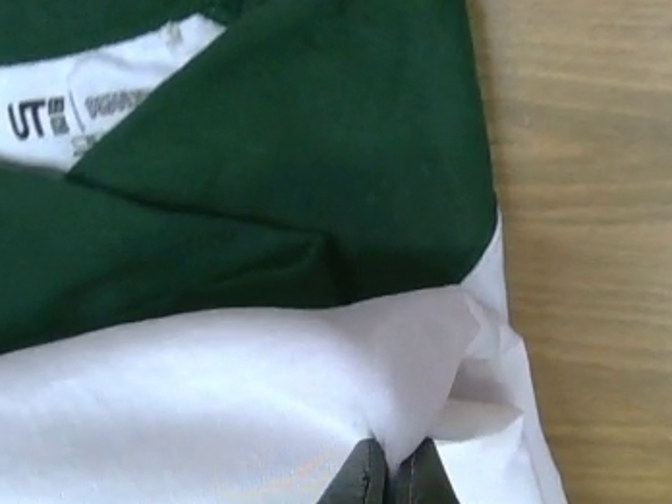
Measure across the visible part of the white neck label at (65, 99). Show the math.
Actual size ~ 2.9 cm
Edges: (57, 59), (77, 159)
Size in the image = sqrt((77 - 57)**2 + (159 - 59)**2) = 102 px
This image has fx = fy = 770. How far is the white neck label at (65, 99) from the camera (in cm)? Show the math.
Depth = focal length * actual size / size in the image = 770 * 2.9 / 102 = 21.9 cm
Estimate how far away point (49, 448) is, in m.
0.19
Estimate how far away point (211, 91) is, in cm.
21.5
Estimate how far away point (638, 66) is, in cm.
20.1
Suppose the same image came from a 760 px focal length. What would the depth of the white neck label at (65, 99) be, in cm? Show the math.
Depth = focal length * actual size / size in the image = 760 * 2.9 / 102 = 21.6 cm
